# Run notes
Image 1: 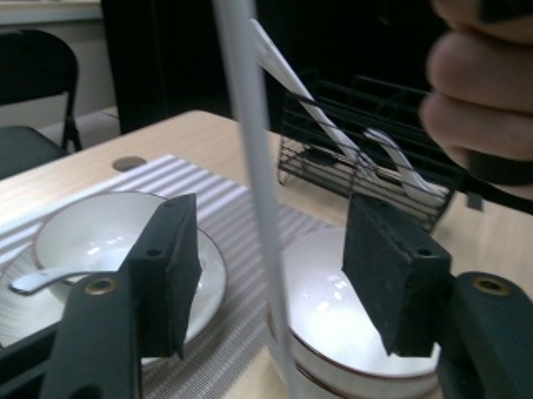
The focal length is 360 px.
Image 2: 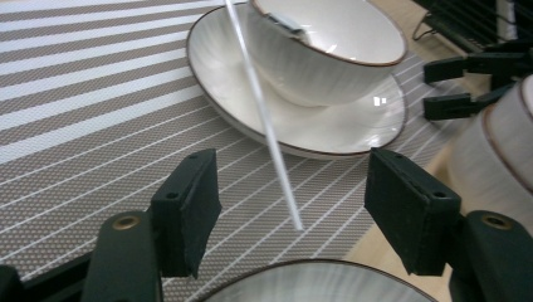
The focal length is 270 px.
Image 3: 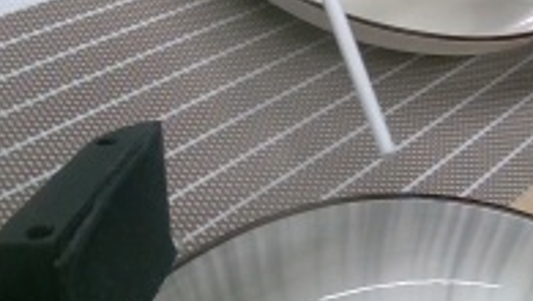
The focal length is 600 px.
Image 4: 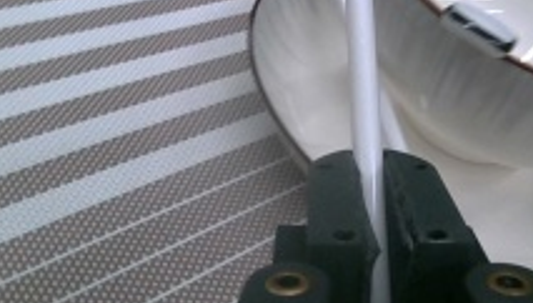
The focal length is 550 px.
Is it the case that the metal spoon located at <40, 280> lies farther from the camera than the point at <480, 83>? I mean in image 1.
yes
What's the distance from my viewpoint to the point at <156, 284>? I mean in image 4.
about 161 mm
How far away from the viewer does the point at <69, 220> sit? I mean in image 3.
about 70 mm
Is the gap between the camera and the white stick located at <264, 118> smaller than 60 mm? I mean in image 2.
no
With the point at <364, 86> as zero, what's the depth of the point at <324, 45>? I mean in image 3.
about 60 mm
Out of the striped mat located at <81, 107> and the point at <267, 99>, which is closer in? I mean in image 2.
the striped mat located at <81, 107>
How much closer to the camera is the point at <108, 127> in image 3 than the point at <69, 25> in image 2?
33 mm
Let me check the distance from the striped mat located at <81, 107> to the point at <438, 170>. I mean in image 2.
about 278 mm
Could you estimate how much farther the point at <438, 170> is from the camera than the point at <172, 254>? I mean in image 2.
about 165 mm
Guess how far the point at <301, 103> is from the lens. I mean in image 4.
about 210 mm
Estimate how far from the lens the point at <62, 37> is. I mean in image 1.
about 1461 mm
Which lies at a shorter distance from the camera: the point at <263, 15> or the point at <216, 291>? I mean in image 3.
the point at <216, 291>
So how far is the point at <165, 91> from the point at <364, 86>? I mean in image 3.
about 69 mm
